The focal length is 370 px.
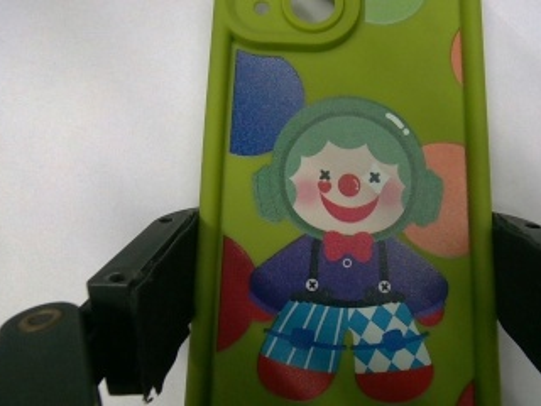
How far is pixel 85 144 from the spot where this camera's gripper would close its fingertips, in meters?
0.08

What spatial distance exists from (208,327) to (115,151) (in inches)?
2.45

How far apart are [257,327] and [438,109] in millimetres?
65

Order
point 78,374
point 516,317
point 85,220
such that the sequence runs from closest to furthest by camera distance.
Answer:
point 78,374
point 516,317
point 85,220

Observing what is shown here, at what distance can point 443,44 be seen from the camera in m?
0.09

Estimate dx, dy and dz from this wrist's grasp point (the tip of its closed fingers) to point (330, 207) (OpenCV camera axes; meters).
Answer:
(-0.006, -0.006, -0.029)

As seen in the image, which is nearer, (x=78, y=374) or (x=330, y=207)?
(x=78, y=374)

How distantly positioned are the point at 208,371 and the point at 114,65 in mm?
94

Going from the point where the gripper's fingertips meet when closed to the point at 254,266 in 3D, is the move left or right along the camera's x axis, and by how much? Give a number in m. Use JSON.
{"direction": "left", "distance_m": 0.023}

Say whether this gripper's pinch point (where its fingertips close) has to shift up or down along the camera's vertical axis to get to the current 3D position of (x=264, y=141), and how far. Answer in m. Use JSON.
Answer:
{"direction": "up", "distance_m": 0.021}

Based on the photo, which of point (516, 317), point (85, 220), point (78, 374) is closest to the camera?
point (78, 374)

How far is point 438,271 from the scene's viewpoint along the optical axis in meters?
0.08

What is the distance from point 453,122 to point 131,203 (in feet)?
0.29

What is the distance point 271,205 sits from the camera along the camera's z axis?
3.28 inches

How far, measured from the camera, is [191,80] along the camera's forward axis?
0.377ft

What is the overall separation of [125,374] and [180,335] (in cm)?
1.5

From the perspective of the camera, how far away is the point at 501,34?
4.23 inches

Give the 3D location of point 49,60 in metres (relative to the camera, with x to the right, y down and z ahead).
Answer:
(-0.068, -0.044, 0.120)

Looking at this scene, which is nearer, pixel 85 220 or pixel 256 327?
pixel 256 327

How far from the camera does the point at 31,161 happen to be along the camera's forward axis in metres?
0.12

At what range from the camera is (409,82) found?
85mm

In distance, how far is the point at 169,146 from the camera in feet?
0.37

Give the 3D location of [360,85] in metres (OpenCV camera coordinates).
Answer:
(0.022, -0.028, 0.085)

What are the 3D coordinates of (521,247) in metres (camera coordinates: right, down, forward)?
(0.050, 0.009, 0.068)

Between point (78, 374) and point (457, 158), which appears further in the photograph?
point (457, 158)

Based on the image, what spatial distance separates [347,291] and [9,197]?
0.10 metres

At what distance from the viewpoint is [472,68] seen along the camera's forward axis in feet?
0.27
